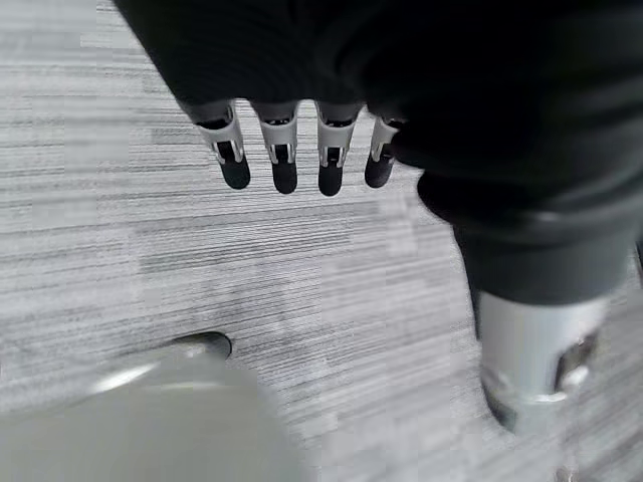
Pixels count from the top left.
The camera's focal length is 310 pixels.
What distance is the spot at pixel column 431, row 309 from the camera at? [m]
0.75
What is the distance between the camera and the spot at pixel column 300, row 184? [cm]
69
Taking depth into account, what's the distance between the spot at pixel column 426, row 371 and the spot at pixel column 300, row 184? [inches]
20
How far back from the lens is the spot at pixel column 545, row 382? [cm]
7
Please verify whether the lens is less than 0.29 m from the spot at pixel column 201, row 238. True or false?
false
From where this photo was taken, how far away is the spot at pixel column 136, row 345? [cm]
54
